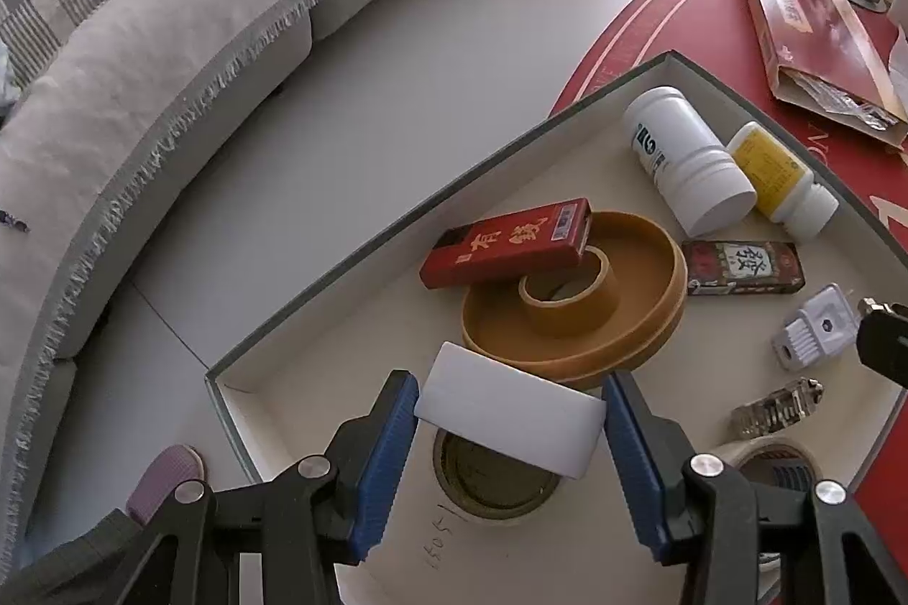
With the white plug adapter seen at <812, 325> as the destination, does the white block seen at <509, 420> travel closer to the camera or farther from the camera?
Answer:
farther
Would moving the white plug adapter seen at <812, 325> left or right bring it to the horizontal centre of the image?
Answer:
left
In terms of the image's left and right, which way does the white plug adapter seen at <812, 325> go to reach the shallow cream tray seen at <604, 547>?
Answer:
left
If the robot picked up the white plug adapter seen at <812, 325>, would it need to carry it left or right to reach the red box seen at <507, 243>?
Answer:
left
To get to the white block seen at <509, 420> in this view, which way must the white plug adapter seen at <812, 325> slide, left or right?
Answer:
left
